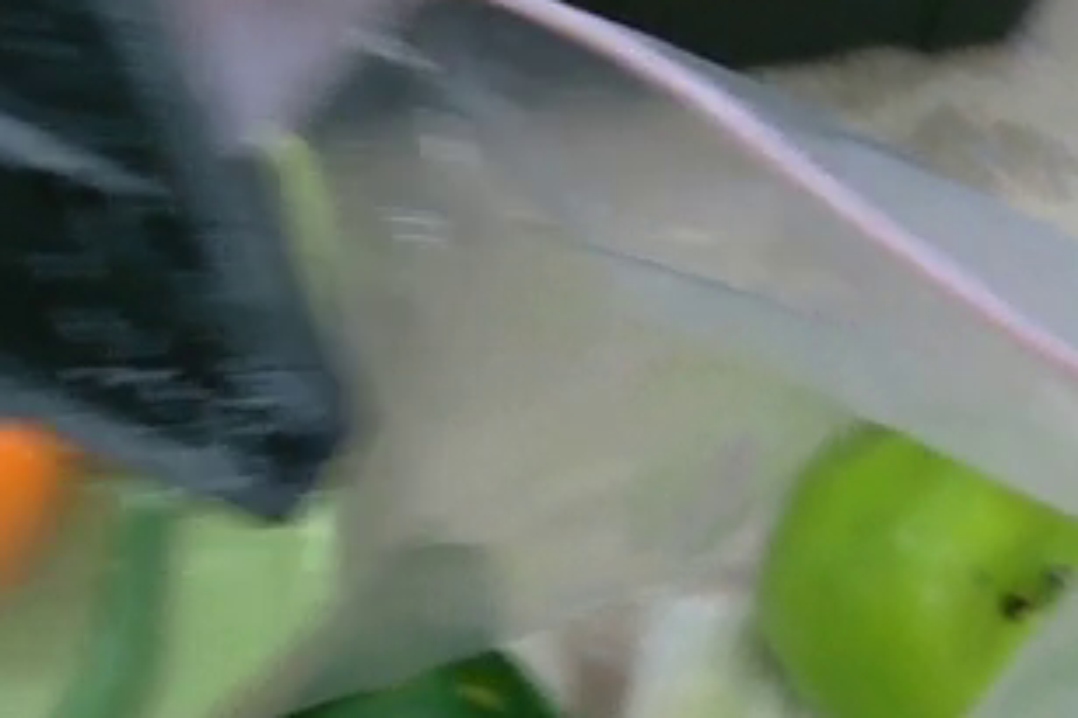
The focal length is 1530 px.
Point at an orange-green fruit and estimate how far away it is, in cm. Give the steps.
Location: (925, 558)
Edges: (790, 495), (1003, 660)
Span in pixels = √((1003 - 790)² + (660 - 495)²) = 269 px
True span ≈ 5.7 cm
Depth = focal length · true span / span in pixels = 1530 · 5.7 / 269 = 32.4 cm
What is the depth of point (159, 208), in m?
0.132
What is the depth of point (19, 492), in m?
0.425
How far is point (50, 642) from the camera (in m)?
0.451
